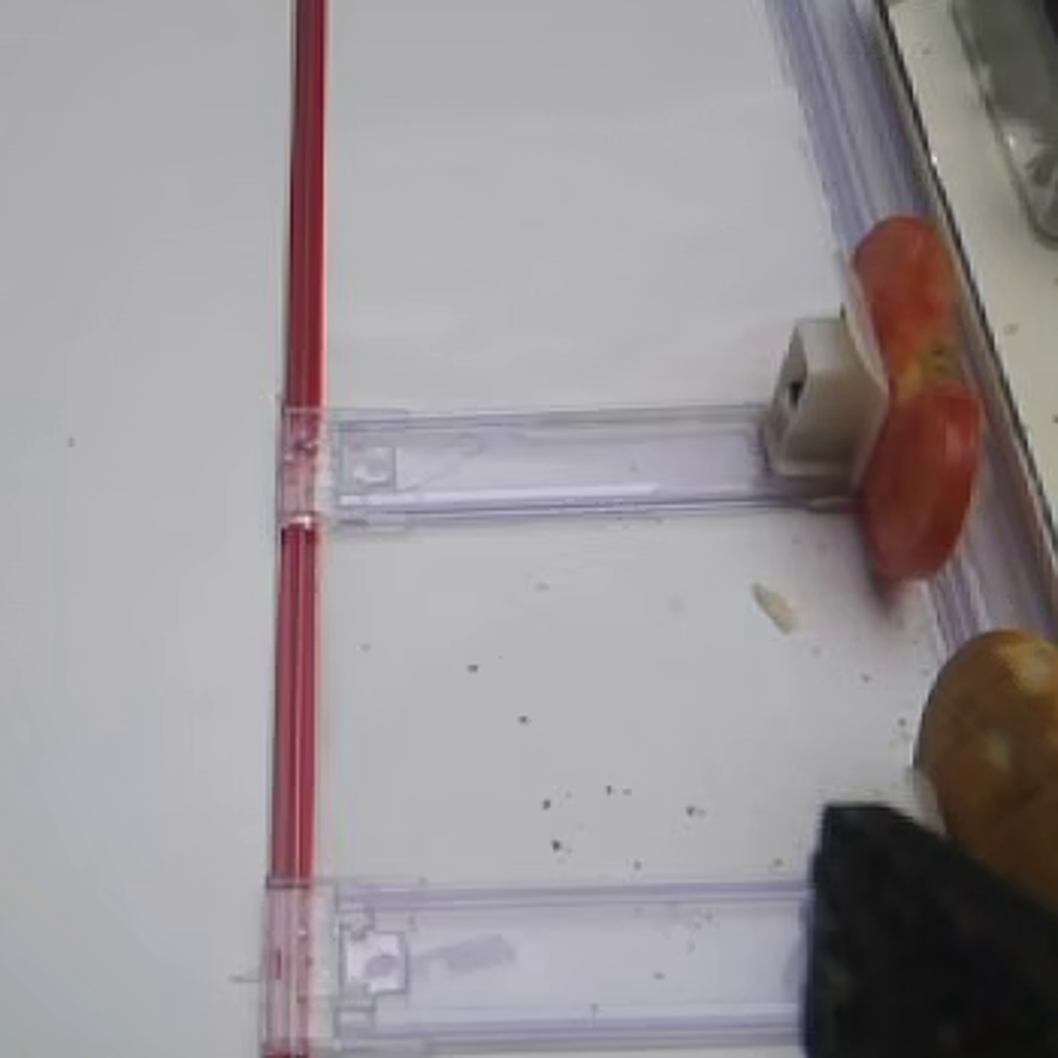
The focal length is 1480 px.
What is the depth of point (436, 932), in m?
0.336
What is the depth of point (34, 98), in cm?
50.2
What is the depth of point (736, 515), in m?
0.394
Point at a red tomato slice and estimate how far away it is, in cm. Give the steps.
Location: (917, 488)
Opposite edges: (899, 580), (938, 384)
Size in the image = sqrt((938 - 899)**2 + (580 - 384)**2) = 200 px
True size ~ 4.7 cm
Depth = focal length * true size / size in the image = 1480 * 4.7 / 200 = 34.8 cm
